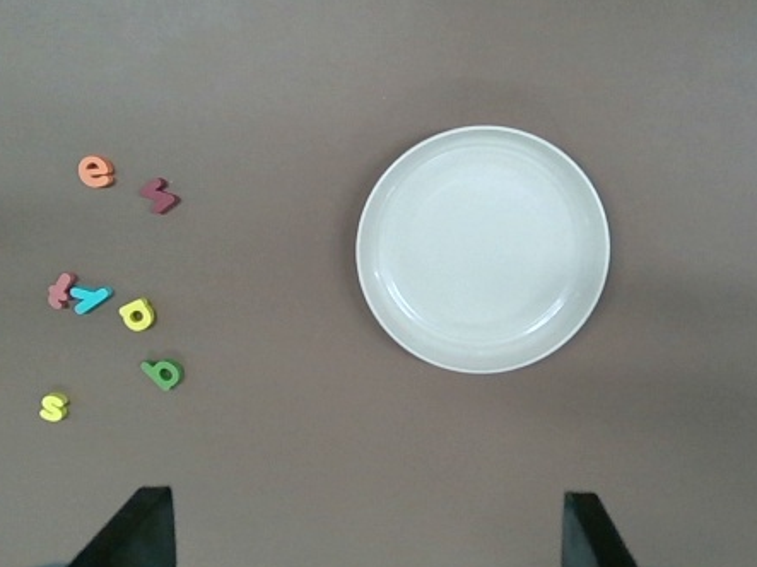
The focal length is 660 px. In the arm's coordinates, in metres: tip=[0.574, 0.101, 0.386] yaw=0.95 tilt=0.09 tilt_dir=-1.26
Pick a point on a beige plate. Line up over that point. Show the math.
Beige plate: at (484, 251)
Spot straight below the gripper: (425, 250)
Error right in the image ≈ 0.048 m
Error up in the image ≈ -0.002 m
Image right, in the arm's axes = (cos(yaw), sin(yaw)) = (cos(0.95), sin(0.95)) = (0.582, 0.813)
Image up, in the arm's axes = (-sin(yaw), cos(yaw)) = (-0.813, 0.582)
Move = error right · image right + error up · image up = 0.048 · (0.582, 0.813) + (-0.002) · (-0.813, 0.582) = (0.030, 0.038) m
New position = tip + move = (0.574, 0.101) + (0.030, 0.038) = (0.604, 0.139) m
Length of the move = √(0.030² + 0.038²) = 0.048 m
Lined up before moving (within 0.02 m)? 0.048 ≥ 0.02, so no
